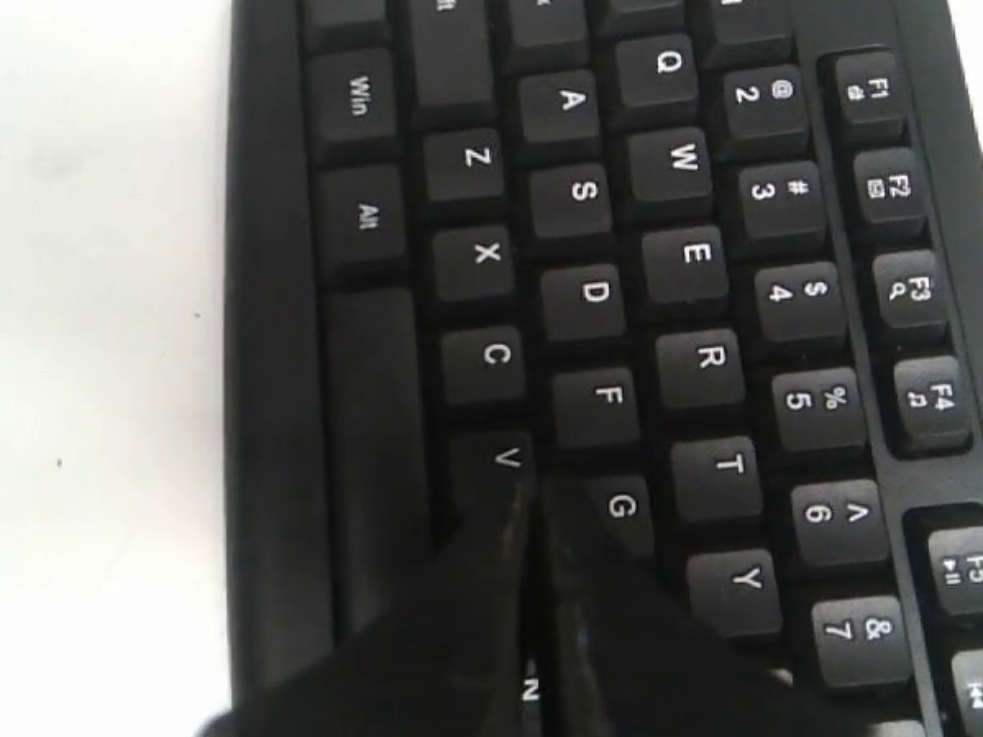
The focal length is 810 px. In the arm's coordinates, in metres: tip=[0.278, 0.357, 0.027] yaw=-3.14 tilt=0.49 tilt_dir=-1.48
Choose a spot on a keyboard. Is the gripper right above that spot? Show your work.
Keyboard: at (647, 243)
Spot straight below the gripper: (535, 562)
Gap right in the picture ≈ 0.019 m
Gap up in the picture ≈ 0.056 m
Picture right, in the arm's axes = (cos(yaw), sin(yaw)) = (cos(-3.14), sin(-3.14)) = (-1.000, -0.002)
Picture up, in the arm's axes = (-sin(yaw), cos(yaw)) = (0.002, -1.000)
Move = gap right × picture right + gap up × picture up = 0.019 × (-1.000, -0.002) + 0.056 × (0.002, -1.000) = (-0.019, -0.056) m
Target = tip + move = (0.278, 0.357) + (-0.019, -0.056) = (0.259, 0.301) m
Length of the move = √((-0.019)² + (-0.056)²) = 0.059 m
Lined up (within 0.02 m)? 0.059 ≥ 0.02, so no
